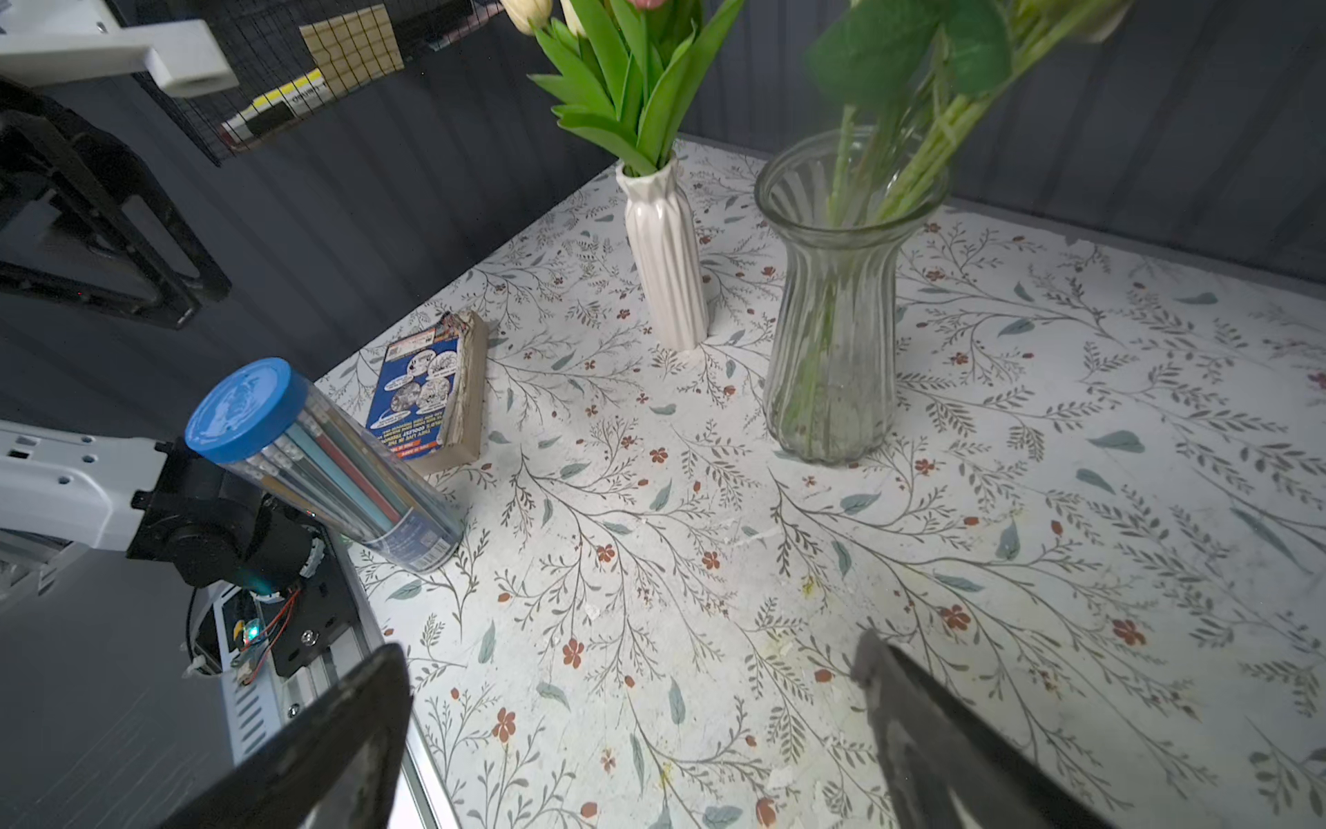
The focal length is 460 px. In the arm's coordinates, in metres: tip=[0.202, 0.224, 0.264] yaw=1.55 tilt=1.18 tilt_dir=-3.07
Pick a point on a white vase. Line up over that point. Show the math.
White vase: pixel (667, 272)
Spot straight below the gripper: (740, 779)
Error right in the picture ≈ -0.015 m
Error up in the picture ≈ 0.339 m
Picture right, in the arm's axes = (cos(yaw), sin(yaw)) = (cos(1.55), sin(1.55)) = (0.021, 1.000)
Picture up, in the arm's axes = (-sin(yaw), cos(yaw)) = (-1.000, 0.021)
Move = error right × picture right + error up × picture up = -0.015 × (0.021, 1.000) + 0.339 × (-1.000, 0.021) = (-0.339, -0.008) m
Target = tip + move = (0.202, 0.224) + (-0.339, -0.008) = (-0.137, 0.216) m
Distance to move = √((-0.339)² + (-0.008)²) = 0.339 m
Already lined up (within 0.02 m)? 0.339 ≥ 0.02, so no
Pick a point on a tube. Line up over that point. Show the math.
Tube: pixel (336, 474)
Spot straight below the gripper: (740, 779)
Error right in the picture ≈ -0.233 m
Error up in the picture ≈ 0.142 m
Picture right, in the arm's axes = (cos(yaw), sin(yaw)) = (cos(1.55), sin(1.55)) = (0.021, 1.000)
Picture up, in the arm's axes = (-sin(yaw), cos(yaw)) = (-1.000, 0.021)
Move = error right × picture right + error up × picture up = -0.233 × (0.021, 1.000) + 0.142 × (-1.000, 0.021) = (-0.147, -0.230) m
Target = tip + move = (0.202, 0.224) + (-0.147, -0.230) = (0.055, -0.006) m
Distance to move = √((-0.147)² + (-0.230)²) = 0.273 m
Already lined up (within 0.02 m)? 0.273 ≥ 0.02, so no
